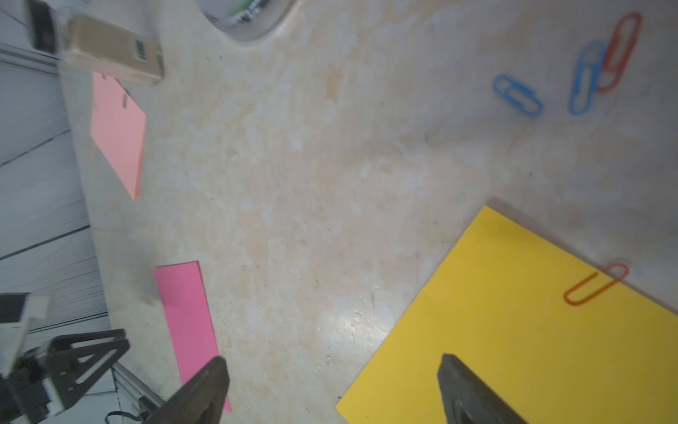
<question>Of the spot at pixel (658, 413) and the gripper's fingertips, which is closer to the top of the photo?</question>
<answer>the gripper's fingertips</answer>
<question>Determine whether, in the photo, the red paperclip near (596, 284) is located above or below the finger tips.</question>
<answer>above</answer>
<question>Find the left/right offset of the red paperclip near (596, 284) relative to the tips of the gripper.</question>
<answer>right: 5.0 inches</answer>
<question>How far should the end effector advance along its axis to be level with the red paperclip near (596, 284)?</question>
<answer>1.2 inches</answer>
